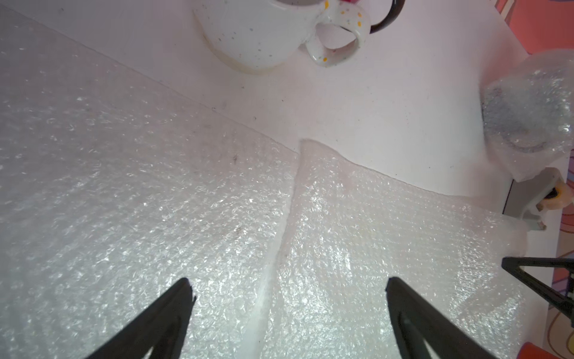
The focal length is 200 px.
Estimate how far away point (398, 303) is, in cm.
8.6
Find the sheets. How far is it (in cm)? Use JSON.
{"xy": [287, 281], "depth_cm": 20.3}
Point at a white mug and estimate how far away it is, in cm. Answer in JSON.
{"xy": [261, 34], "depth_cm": 12.0}
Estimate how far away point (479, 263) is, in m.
0.348
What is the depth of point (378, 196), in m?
0.251
